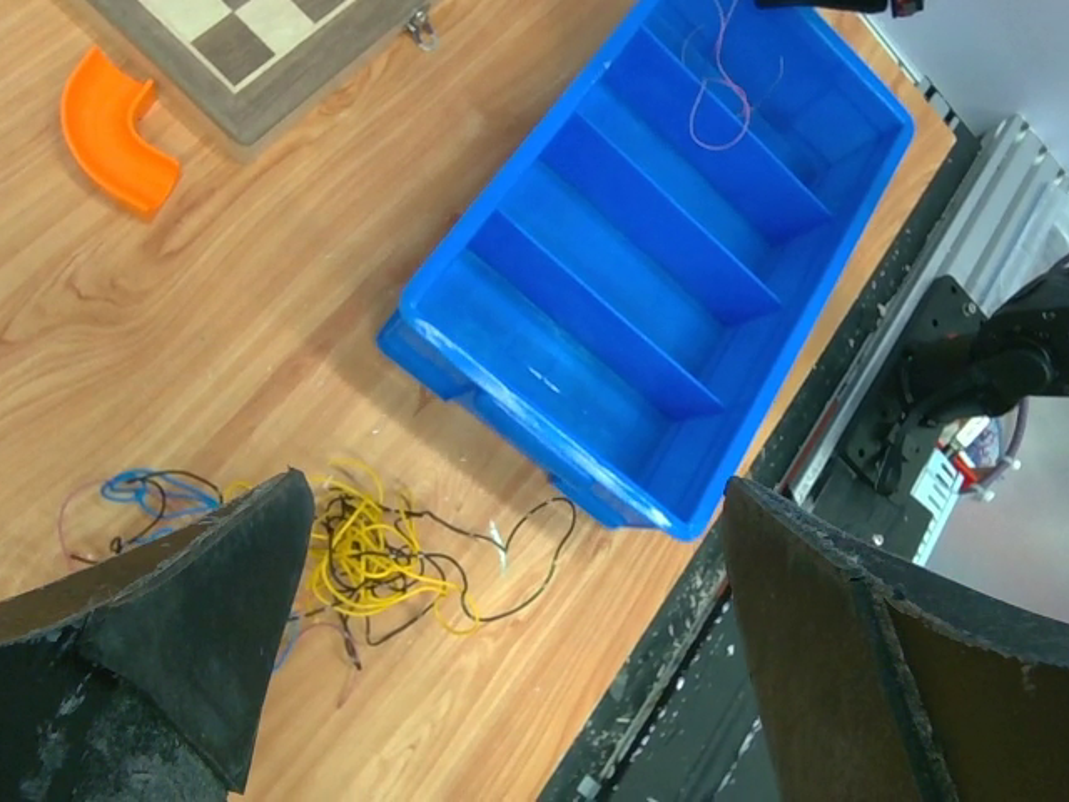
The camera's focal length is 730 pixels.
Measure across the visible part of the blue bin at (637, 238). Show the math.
Real span ≈ 19.8 cm
Edges: (534, 132), (802, 342)
Apparent span = √((802 − 534)² + (342 − 132)²) = 340 px
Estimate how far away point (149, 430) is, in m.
0.367
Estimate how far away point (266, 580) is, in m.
0.123
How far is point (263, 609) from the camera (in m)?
0.122
